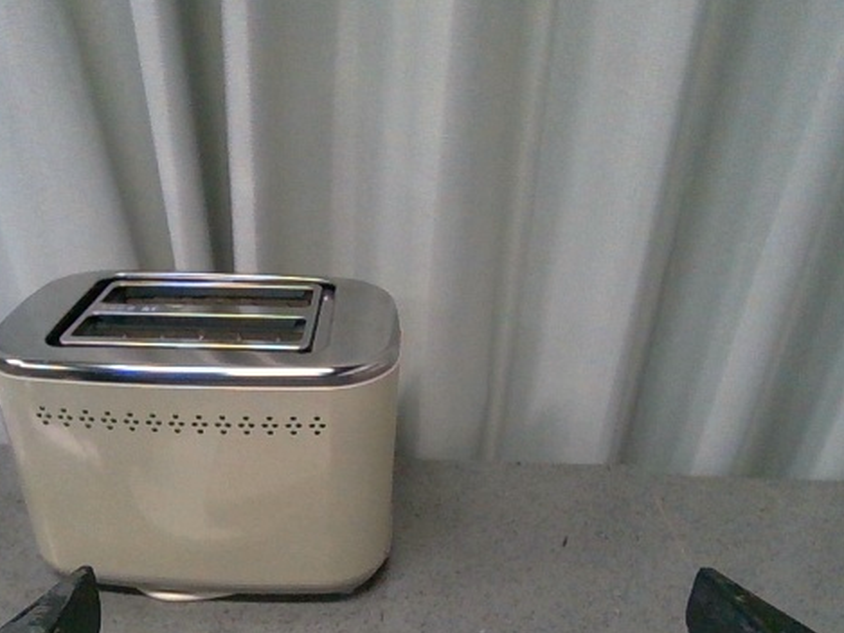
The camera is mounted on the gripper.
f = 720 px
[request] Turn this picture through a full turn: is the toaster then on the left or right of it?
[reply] Left
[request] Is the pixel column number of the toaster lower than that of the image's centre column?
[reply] Yes
